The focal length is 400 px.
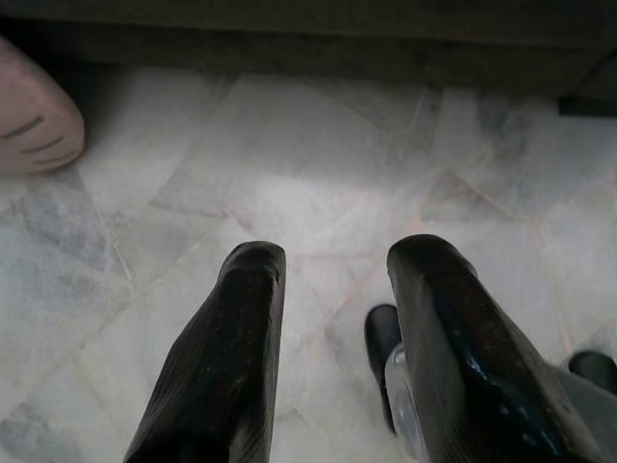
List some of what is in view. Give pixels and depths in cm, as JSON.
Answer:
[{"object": "pink pillow", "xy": [28, 120], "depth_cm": 61.1}]

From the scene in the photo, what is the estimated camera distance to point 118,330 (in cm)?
69.1

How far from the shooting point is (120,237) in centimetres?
72.0

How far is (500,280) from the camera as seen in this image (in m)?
0.620

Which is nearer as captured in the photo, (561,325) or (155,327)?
(561,325)

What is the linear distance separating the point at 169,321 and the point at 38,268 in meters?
0.277

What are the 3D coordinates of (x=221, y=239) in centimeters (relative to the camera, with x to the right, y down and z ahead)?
(-14.9, 1.4, 69.2)

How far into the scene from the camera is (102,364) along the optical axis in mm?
686

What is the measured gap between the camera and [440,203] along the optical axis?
652 mm

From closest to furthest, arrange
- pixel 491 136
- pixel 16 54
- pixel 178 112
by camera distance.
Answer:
pixel 16 54
pixel 491 136
pixel 178 112

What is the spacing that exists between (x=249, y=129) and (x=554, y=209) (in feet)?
1.732

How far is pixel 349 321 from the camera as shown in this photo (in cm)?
64.0

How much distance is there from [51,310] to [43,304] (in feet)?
0.066

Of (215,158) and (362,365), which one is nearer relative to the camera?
(362,365)

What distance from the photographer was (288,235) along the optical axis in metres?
0.677

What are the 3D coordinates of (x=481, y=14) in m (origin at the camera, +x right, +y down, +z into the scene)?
(0.168, -0.211, 0.386)

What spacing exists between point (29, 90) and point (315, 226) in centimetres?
47.1

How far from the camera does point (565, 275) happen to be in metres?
0.609
